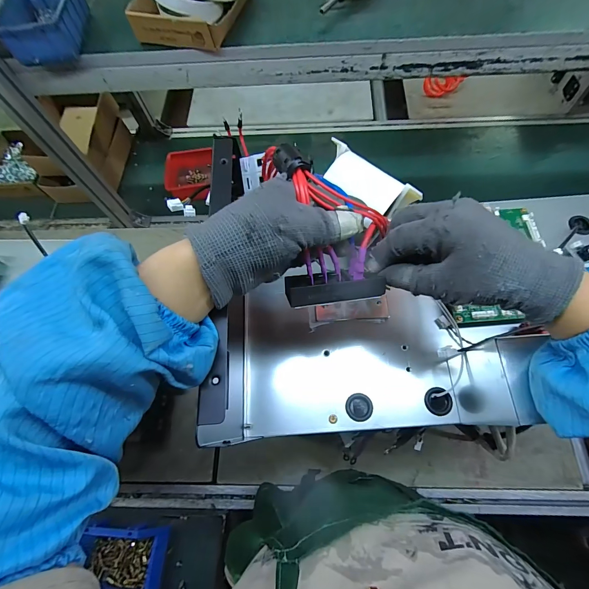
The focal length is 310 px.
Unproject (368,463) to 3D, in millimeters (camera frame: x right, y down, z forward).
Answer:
(145, 329, 597)

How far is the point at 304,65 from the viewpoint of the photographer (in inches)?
20.41

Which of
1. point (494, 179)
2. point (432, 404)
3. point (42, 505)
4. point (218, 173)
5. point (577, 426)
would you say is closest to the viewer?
point (42, 505)

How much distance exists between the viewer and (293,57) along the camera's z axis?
51.1 cm

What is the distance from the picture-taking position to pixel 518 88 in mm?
919

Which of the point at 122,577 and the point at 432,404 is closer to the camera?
the point at 432,404

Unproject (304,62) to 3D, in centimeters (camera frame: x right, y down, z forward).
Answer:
(1.7, -37.4, 51.6)

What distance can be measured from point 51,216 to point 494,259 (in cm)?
113.6

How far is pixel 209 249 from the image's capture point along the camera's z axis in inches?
7.90

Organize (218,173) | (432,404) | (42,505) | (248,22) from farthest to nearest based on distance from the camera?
1. (248,22)
2. (432,404)
3. (218,173)
4. (42,505)

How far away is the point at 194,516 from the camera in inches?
23.28

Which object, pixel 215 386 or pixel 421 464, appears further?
pixel 421 464

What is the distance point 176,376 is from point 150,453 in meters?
0.56

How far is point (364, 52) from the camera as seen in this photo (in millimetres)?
496

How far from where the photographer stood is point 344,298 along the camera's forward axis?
0.26 m

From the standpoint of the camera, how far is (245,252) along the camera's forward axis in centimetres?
20.9

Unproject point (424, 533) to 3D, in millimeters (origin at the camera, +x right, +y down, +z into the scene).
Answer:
(94, 173, 219)

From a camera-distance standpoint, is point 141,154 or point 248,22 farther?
point 141,154

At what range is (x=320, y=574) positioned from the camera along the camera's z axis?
197 mm

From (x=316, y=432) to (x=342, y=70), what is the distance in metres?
0.56

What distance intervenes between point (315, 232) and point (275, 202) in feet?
0.11

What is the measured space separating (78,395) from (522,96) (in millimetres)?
1270

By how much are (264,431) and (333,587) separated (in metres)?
0.18
